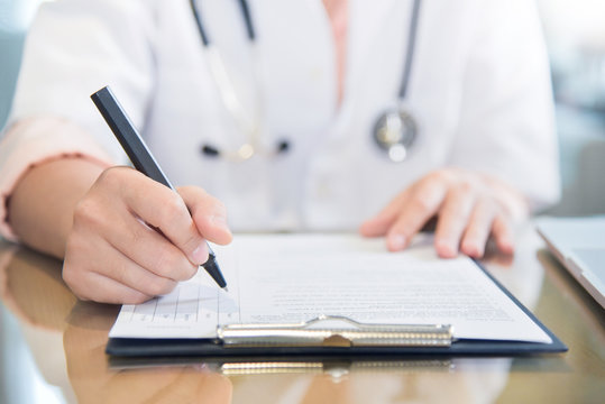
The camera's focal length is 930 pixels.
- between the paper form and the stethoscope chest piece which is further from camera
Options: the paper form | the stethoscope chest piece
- the stethoscope chest piece
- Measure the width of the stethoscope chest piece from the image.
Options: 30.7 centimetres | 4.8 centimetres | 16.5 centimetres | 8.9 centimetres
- 4.8 centimetres
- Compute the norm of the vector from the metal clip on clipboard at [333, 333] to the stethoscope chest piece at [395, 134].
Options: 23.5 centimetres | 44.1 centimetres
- 44.1 centimetres
